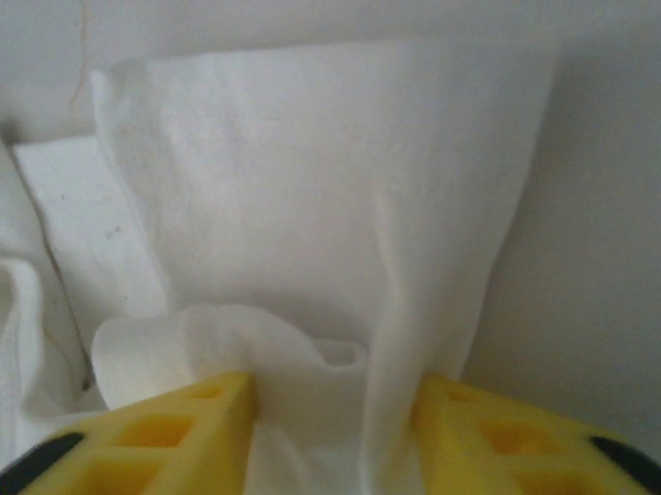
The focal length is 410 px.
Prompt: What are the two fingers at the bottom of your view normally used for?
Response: They are normally used for grasping and holding objects.

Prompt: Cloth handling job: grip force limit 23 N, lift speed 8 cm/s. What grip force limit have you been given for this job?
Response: The grip force limit for this job is 23 N.

Prompt: Find the depth of the spot at (311, 175).
Response: 0.090m or so.

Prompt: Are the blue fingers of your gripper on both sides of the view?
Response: They're yellow, not blue.

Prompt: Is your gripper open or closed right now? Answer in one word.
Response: Open

